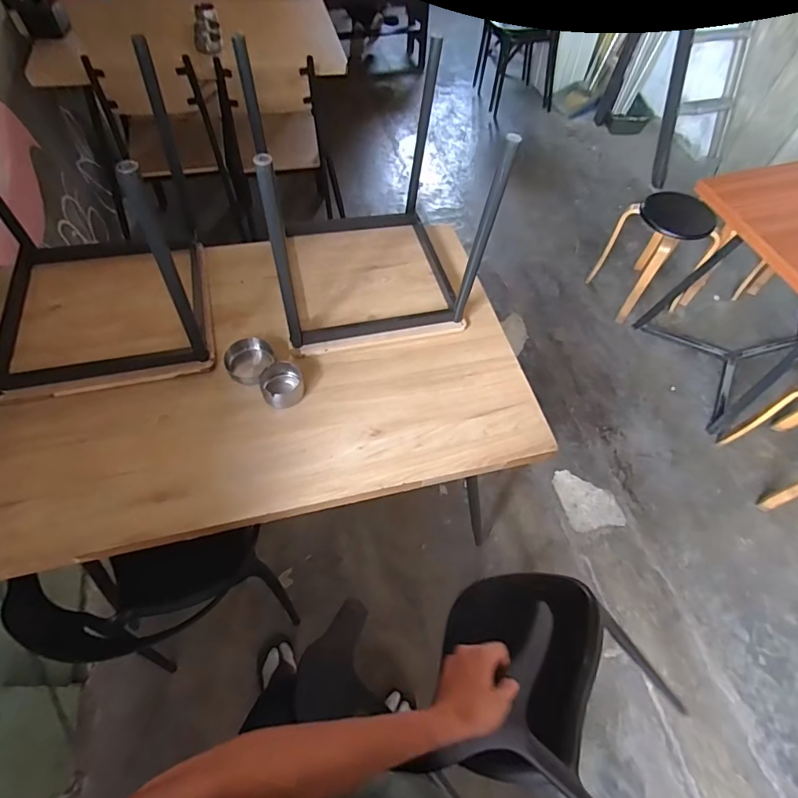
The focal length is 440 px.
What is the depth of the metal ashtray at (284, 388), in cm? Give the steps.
Endpoints: (282, 361), (282, 409)
Physical span ~ 9.5 cm
Span in the image = 409 - 361 = 48 px
Distance from the camera = focal length * physical span / span in the image = 440 * 9.5 / 48 = 87.1 cm
